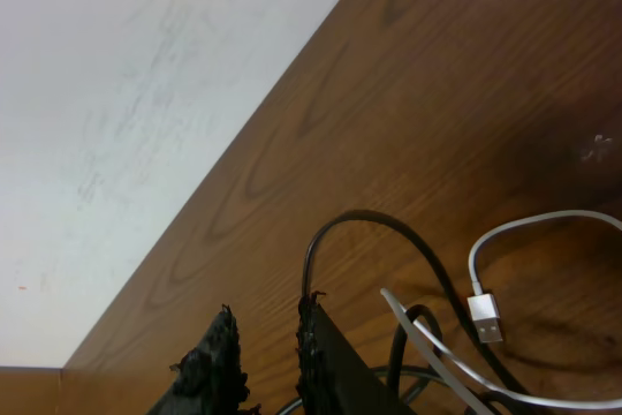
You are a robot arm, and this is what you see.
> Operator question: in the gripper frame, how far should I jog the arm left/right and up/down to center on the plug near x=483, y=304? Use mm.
Right: 130 mm, down: 71 mm.
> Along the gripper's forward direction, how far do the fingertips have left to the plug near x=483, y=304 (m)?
0.102 m.
